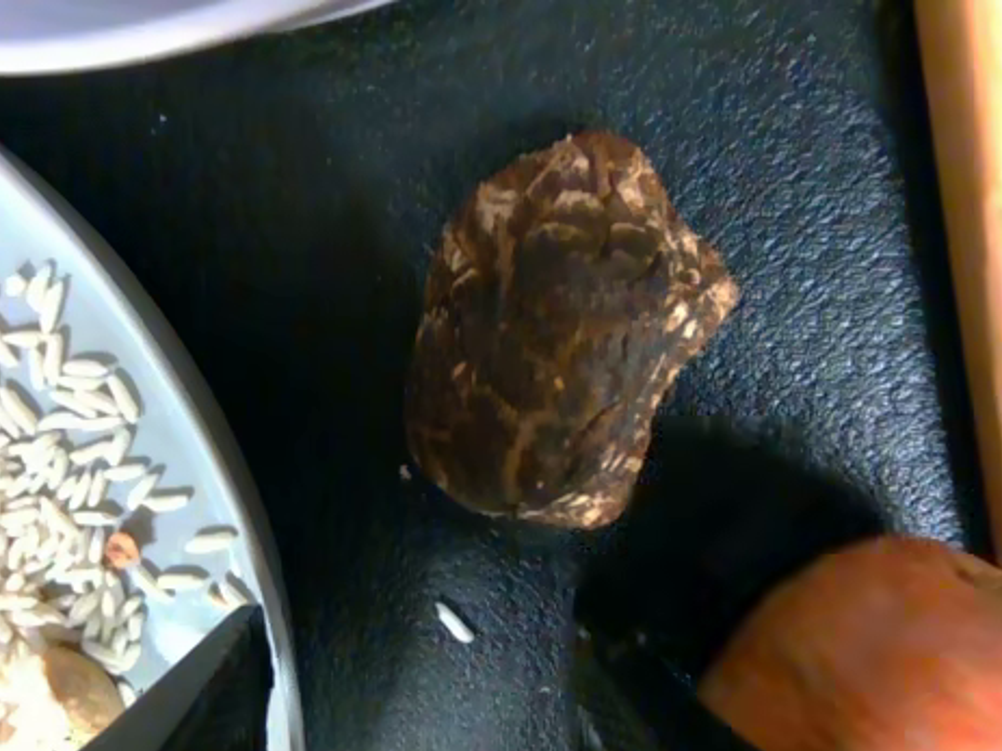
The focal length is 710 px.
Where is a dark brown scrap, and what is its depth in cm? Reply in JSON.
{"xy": [561, 325], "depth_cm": 6.5}
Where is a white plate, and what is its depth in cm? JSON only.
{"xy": [195, 468], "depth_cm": 9.8}
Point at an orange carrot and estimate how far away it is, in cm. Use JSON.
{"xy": [907, 663], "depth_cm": 6.9}
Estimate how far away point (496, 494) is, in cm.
7.2
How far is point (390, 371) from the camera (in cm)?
9.2
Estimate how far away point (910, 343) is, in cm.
8.0
